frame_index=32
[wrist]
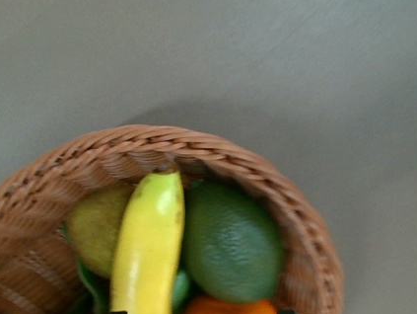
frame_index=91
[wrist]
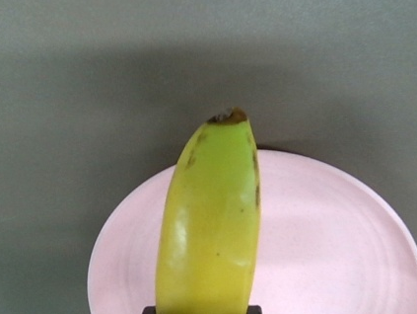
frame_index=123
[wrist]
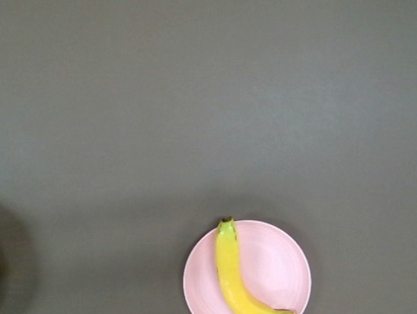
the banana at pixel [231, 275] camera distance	57 cm.
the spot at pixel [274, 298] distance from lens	59 cm.
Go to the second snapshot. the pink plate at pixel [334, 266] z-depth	23 cm.
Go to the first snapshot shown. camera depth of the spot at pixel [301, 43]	28 cm.
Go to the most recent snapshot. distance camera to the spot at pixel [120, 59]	61 cm.
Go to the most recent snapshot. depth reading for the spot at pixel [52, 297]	62 cm.
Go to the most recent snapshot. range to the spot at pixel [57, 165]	62 cm.
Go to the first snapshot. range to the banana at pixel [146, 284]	22 cm.
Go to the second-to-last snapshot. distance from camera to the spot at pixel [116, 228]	23 cm.
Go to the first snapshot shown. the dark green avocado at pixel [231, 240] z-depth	23 cm.
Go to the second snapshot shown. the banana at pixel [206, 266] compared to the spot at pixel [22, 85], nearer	The banana at pixel [206, 266].
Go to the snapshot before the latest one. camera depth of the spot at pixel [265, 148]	22 cm.
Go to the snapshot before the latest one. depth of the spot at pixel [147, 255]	24 cm.
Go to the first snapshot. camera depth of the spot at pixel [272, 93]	29 cm.
